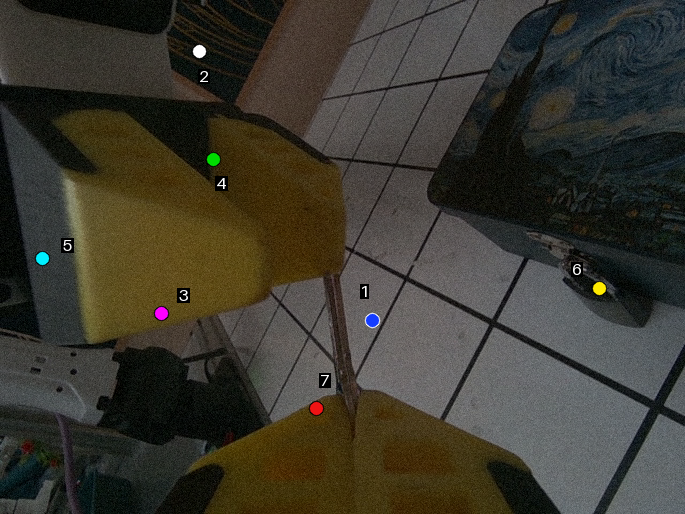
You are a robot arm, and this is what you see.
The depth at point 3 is 8.2 centimetres.
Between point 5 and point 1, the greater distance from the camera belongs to point 1.
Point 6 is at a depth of 19.5 centimetres.
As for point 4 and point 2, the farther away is point 2.
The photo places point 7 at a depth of 8.2 centimetres.
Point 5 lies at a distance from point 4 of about 5.4 centimetres.
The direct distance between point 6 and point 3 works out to 19.1 centimetres.
